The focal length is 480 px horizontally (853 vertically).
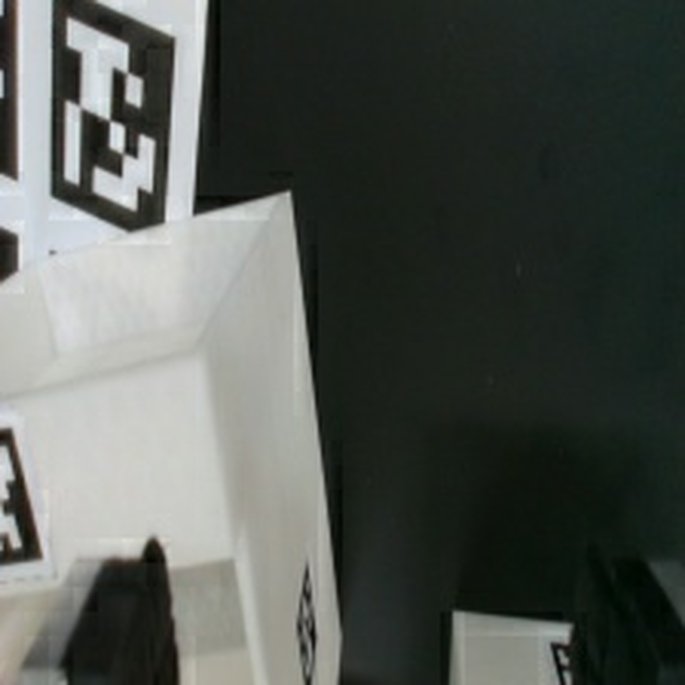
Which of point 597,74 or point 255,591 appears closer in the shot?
point 255,591

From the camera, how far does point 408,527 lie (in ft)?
0.722

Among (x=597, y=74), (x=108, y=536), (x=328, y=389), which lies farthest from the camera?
(x=328, y=389)

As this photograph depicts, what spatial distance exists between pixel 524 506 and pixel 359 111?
0.119 metres

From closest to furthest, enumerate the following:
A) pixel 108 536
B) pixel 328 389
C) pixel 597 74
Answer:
pixel 108 536 < pixel 597 74 < pixel 328 389

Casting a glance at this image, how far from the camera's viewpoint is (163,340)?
19.8cm

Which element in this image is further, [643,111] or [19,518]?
[643,111]

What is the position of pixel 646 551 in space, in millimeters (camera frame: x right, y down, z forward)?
(131, 53, 212)

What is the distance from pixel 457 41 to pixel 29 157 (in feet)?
0.570

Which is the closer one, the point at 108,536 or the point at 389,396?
the point at 108,536

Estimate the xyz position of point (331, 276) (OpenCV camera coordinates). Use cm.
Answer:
(-0.6, -1.4, 20.0)

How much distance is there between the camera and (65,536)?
120 mm

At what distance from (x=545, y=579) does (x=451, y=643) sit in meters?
0.046

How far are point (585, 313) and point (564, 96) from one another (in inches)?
1.94

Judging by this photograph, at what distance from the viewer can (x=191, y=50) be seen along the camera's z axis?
186mm

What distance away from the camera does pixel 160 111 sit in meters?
0.192

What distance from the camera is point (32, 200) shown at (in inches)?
7.99

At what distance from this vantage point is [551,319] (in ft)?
0.639

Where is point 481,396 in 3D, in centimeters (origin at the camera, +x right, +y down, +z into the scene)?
(5.7, 1.4, 20.4)

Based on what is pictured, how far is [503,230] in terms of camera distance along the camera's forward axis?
19.0 cm

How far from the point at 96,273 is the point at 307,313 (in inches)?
3.45

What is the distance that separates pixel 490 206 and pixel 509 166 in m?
0.011

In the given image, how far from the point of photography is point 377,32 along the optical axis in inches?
7.05
